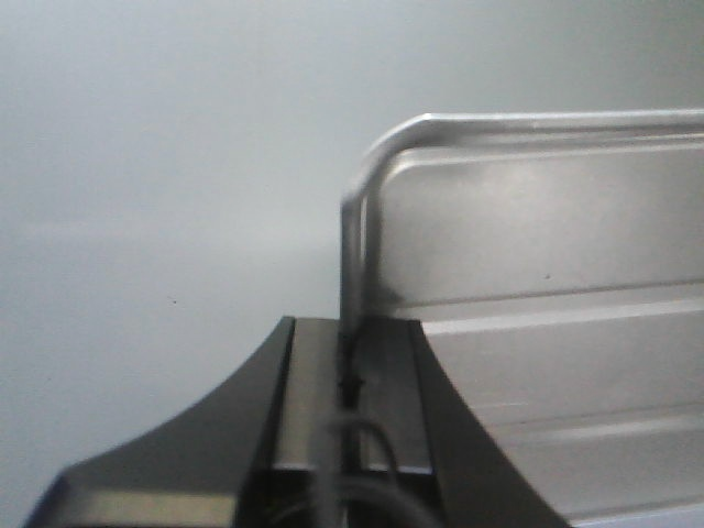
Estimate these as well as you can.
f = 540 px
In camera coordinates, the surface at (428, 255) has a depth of 134 mm.
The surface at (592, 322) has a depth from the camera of 158 mm.
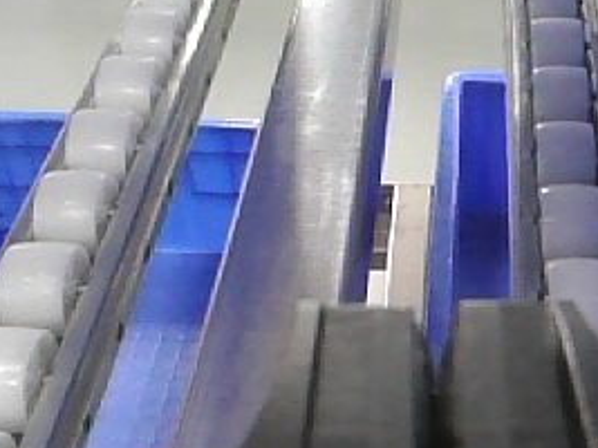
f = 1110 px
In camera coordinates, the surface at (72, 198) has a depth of 404 mm.
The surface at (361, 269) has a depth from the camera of 328 mm.
